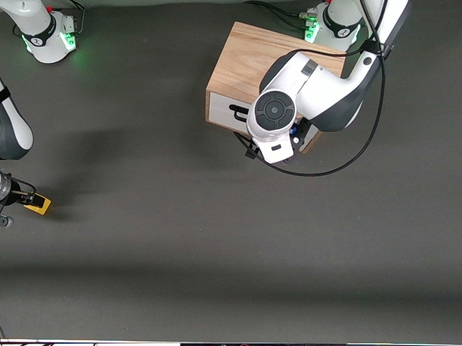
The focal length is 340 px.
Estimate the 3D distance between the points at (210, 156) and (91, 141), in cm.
40.5
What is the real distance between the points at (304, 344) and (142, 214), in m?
0.576
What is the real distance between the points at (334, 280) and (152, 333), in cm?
53.2
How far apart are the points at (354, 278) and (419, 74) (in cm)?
75.4
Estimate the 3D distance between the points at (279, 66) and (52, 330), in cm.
90.6
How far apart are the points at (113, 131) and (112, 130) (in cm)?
0.4
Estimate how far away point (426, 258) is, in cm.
97.1
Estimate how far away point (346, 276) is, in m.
0.966
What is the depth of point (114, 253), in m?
1.017
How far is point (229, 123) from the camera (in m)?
1.105
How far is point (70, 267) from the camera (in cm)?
100.6
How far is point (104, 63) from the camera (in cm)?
125.7
